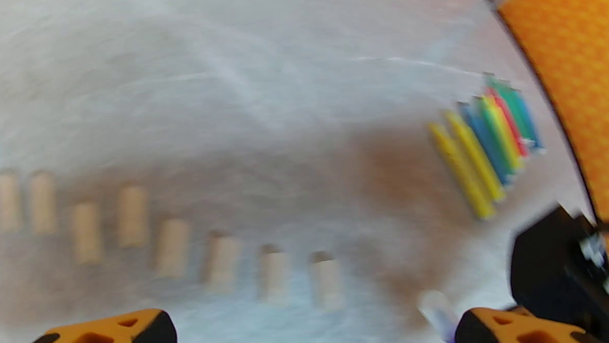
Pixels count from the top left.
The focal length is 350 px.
<question>Printing this photo line by line beginning at the top, would the yellow highlighter at (482, 206) start printing later than the yellow pen at (491, 112)?</question>
<answer>Yes.</answer>
<question>If you crop this photo a little at a time from the top edge, which of the yellow highlighter at (482, 206) or the yellow pen at (491, 112) gets cut off first?</question>
<answer>The yellow pen.</answer>
<question>Drag the yellow pen at (491, 112) horizontally toward the nearest side edge of the frame. Which of its sides is at the front, right or left?</question>
<answer>Right.</answer>
<question>Would pushing the yellow highlighter at (482, 206) toward the gripper mean moving it leftward in the camera's view?</question>
<answer>Yes.</answer>
<question>Which side should I shove the yellow pen at (491, 112) from, left or right, so it slides out of the frame across the closer side edge?</question>
<answer>Left.</answer>
